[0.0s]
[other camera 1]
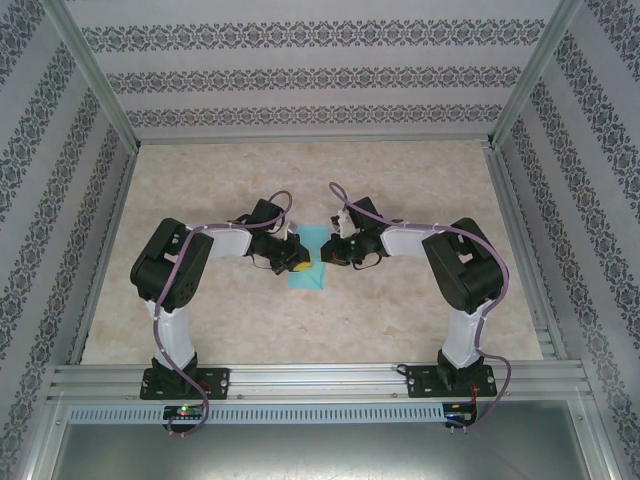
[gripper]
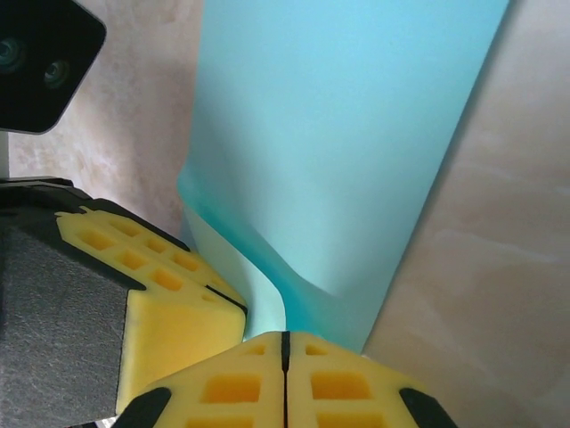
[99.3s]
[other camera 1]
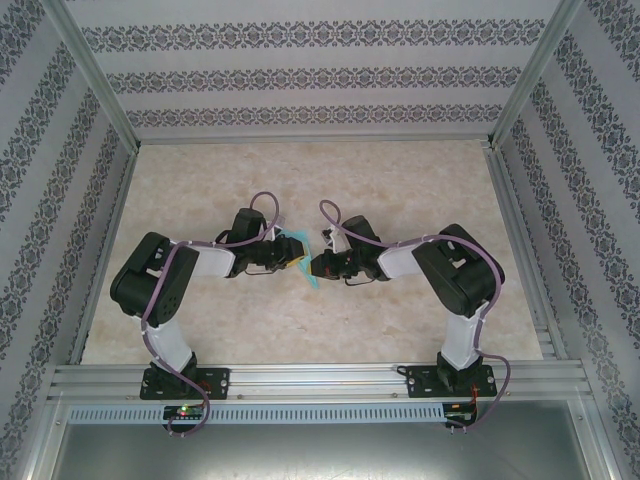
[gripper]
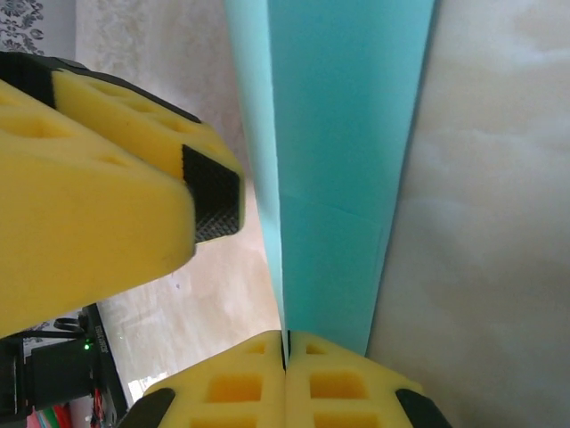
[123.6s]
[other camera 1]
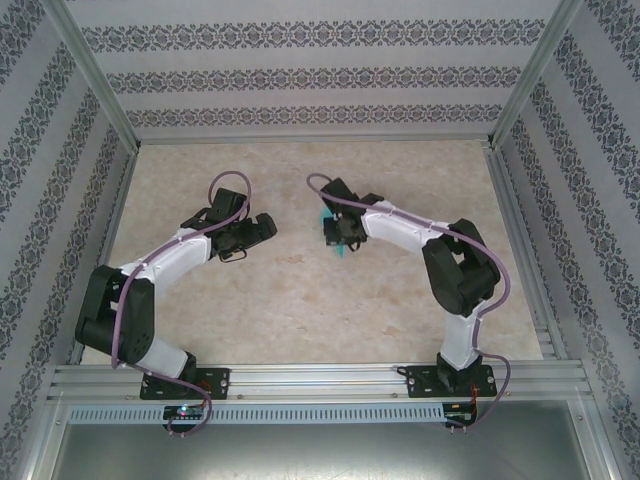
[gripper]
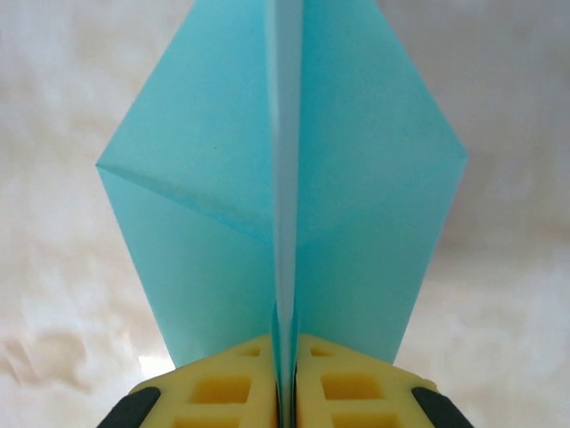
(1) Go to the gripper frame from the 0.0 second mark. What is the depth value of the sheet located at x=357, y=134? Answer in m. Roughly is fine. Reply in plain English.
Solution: Depth: 0.09 metres.
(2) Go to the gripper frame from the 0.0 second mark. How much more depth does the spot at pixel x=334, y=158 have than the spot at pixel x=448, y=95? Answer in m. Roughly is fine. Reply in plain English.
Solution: By about 0.02 metres.
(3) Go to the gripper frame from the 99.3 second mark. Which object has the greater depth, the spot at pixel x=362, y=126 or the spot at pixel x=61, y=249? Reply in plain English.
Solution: The spot at pixel x=362, y=126 is the more distant one.
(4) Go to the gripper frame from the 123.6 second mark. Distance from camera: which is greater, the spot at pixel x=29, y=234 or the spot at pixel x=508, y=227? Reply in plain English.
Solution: The farther one is the spot at pixel x=29, y=234.
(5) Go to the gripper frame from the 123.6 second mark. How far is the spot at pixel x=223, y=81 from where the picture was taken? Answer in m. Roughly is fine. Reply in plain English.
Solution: 0.08 metres, roughly.
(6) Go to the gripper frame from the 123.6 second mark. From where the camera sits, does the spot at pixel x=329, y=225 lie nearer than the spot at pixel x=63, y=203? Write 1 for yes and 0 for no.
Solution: 1
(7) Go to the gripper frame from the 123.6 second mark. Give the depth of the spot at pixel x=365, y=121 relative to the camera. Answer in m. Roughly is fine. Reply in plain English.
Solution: Close to 0.08 metres.
